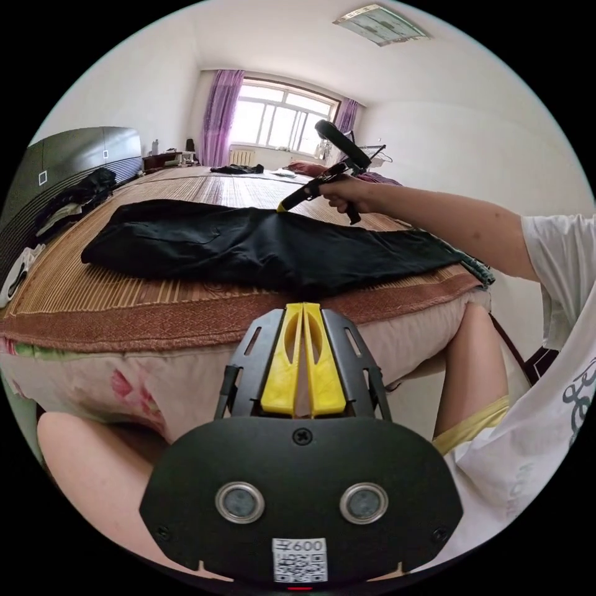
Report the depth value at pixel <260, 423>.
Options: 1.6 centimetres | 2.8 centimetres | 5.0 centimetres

5.0 centimetres

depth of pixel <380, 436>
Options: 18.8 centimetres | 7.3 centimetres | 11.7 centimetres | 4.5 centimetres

4.5 centimetres

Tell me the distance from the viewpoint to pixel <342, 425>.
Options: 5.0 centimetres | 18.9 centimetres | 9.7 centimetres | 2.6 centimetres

5.0 centimetres

